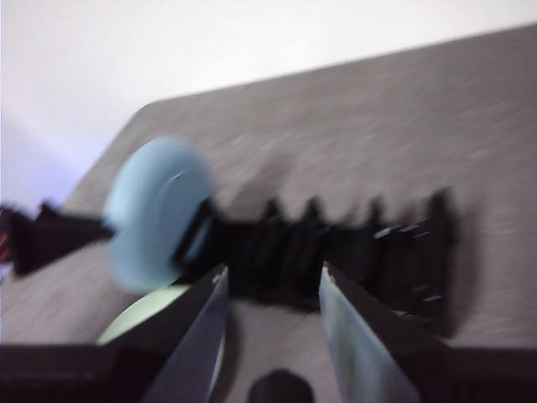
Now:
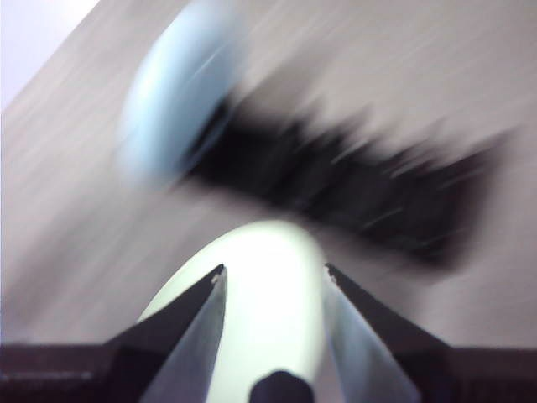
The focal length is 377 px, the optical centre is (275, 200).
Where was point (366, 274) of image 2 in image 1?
hidden
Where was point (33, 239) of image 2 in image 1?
hidden
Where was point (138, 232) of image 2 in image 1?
hidden
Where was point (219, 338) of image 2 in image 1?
on the gripper
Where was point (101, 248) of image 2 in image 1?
hidden
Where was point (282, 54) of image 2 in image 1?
[248, 173]
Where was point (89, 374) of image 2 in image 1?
on the gripper
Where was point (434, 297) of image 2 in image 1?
hidden
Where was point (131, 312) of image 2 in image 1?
out of view
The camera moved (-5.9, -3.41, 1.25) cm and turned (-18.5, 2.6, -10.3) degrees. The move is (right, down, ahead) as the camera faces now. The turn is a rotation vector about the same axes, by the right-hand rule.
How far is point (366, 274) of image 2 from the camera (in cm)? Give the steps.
In image 1: hidden, so can't triangulate
Depth by eye ≈ 39.4 cm
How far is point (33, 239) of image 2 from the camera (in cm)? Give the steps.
In image 1: hidden, so can't triangulate
Depth by eye ≈ 54.1 cm
